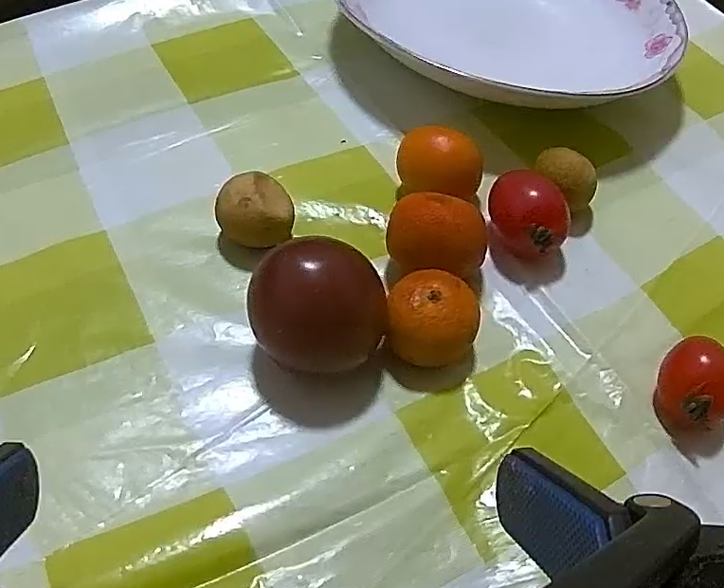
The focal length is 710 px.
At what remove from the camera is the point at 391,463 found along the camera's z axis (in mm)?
205

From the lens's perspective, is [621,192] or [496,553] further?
[621,192]

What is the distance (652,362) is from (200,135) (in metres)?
0.200

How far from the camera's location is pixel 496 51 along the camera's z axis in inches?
13.04

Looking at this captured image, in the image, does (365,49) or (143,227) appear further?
(365,49)

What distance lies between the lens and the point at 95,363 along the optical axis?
0.708 ft

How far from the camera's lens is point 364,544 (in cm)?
18.8

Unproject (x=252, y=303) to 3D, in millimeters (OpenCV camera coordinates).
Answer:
(-32, 3, 205)

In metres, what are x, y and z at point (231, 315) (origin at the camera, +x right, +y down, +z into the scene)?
(-0.043, 0.007, 0.233)

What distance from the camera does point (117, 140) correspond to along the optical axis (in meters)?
0.281

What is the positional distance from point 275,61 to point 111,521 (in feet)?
0.748

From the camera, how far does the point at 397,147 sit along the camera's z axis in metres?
0.292

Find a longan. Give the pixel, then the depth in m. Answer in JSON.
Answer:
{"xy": [566, 177], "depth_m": 0.261}

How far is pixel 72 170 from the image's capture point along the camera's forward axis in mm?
269

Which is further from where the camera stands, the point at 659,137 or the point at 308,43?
the point at 308,43

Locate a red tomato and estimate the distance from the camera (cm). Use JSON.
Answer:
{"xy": [528, 213], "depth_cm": 24.4}

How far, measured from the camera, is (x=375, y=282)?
0.211m

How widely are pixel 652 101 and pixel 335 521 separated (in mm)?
258

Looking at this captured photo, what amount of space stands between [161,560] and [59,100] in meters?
0.219

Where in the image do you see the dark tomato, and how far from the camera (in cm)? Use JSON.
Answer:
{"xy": [316, 305], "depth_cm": 19.9}
